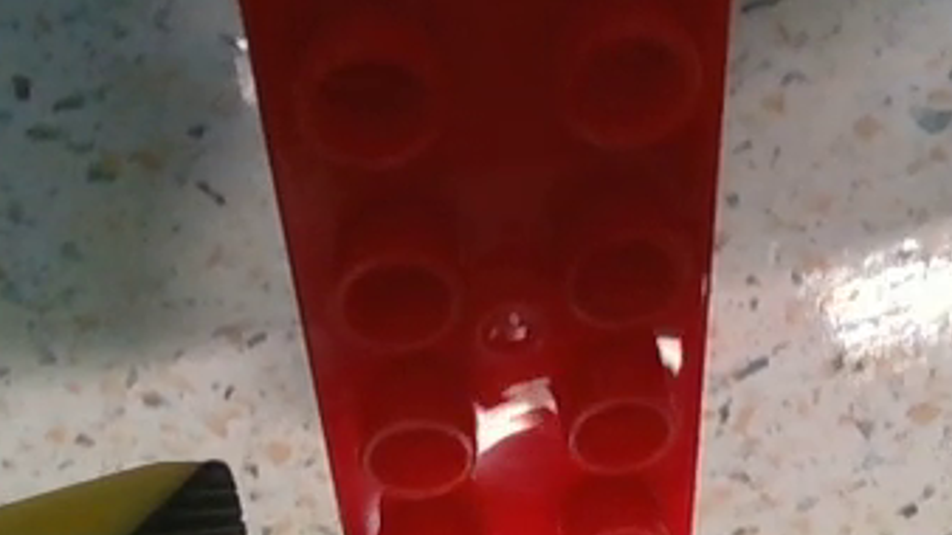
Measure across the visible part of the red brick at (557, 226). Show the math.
Actual size ~ 3.1 cm
Opposite edges: (289, 242), (714, 217)
Apparent size = sqrt((714 - 289)**2 + (242 - 217)**2) = 426 px
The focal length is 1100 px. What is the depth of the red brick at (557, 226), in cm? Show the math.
Distance = focal length * actual size / apparent size = 1100 * 3.1 / 426 = 8.0 cm
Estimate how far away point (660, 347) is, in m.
0.087
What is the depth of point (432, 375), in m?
0.085
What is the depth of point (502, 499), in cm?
9.4
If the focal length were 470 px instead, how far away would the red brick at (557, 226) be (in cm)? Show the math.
Distance = focal length * actual size / apparent size = 470 * 3.1 / 426 = 3.4 cm
